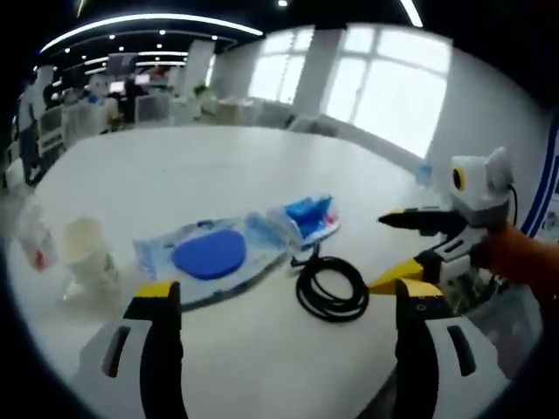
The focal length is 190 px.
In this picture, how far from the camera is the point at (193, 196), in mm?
It's roughly 342 millimetres from the lens.
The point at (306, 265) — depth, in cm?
25.8 centimetres.
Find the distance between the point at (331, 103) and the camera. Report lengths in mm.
The camera is 2493 millimetres from the point at (331, 103).
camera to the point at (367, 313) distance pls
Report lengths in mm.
I'd estimate 210 millimetres.
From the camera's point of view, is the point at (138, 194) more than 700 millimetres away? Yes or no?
no
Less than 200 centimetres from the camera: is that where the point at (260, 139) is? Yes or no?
yes
